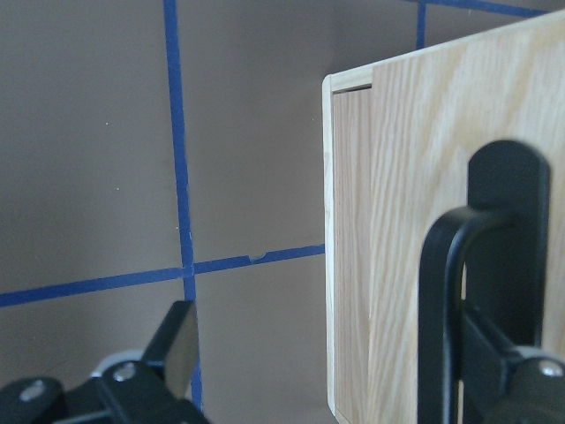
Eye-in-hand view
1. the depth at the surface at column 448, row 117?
about 23.9 centimetres
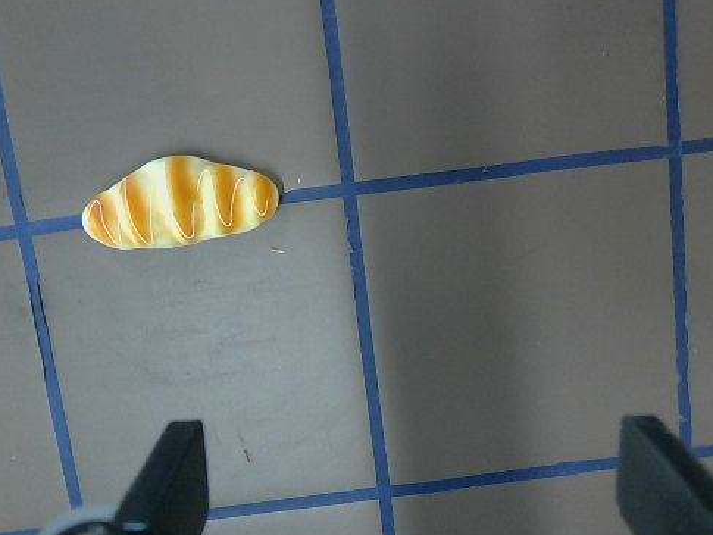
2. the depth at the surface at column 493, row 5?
about 48.0 centimetres
